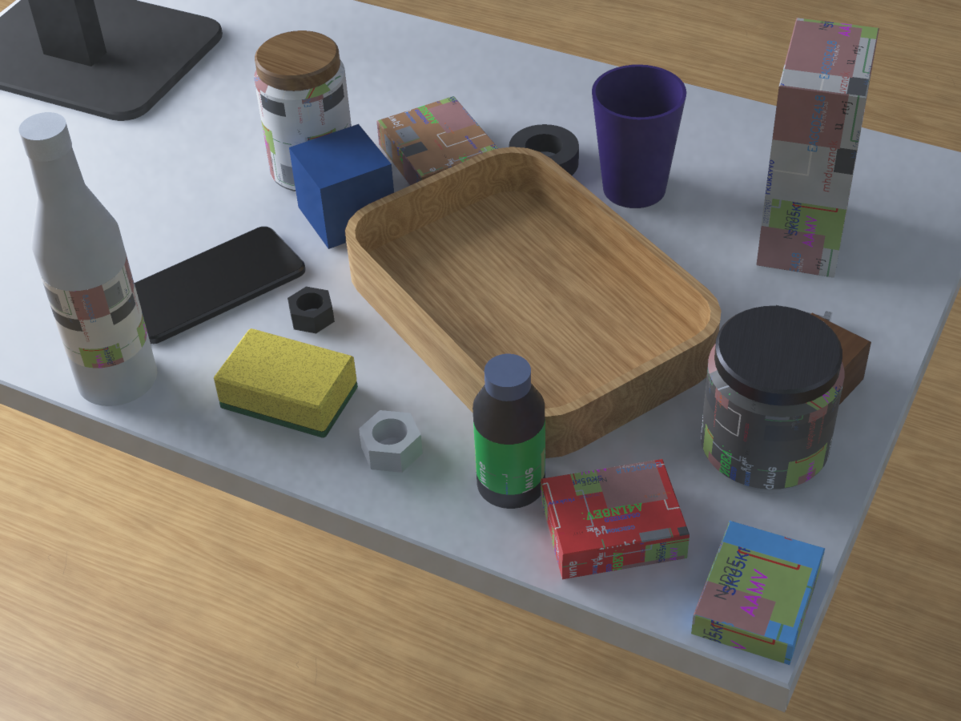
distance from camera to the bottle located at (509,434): 0.967 m
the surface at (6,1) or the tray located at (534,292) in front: the tray located at (534,292)
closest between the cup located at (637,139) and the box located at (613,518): the box
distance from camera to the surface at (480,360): 1.118 m
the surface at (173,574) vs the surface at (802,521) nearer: the surface at (802,521)
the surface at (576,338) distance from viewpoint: 1.131 m
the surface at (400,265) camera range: 1.196 m
